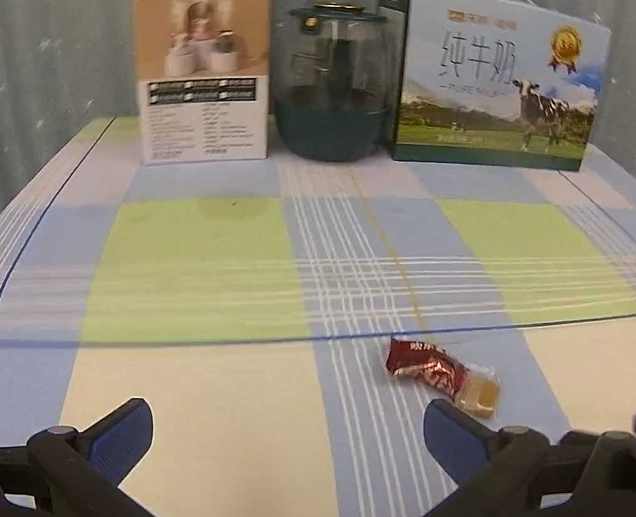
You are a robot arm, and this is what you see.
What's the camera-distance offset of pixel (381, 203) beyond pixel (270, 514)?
~23.7 cm

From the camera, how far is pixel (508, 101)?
~49.0 cm

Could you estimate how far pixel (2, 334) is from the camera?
~25.9 cm

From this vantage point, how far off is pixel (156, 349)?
~26.7 cm

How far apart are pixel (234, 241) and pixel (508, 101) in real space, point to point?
~35.5 cm

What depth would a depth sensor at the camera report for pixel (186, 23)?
~39.6 cm

